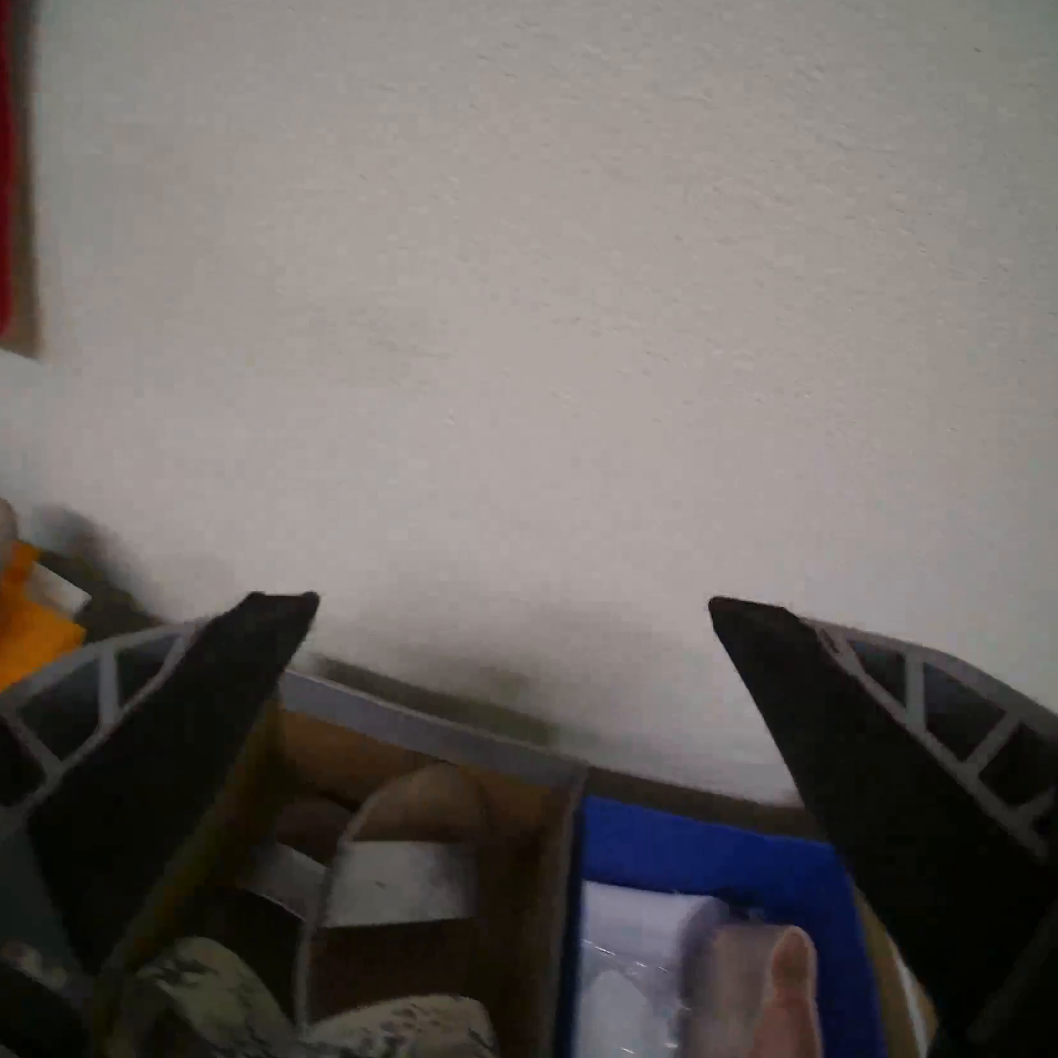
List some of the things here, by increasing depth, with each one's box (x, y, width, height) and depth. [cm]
- brown sandal: [295, 764, 192, 265]; 24.3 cm
- brown sandal: [197, 797, 155, 224]; 26.2 cm

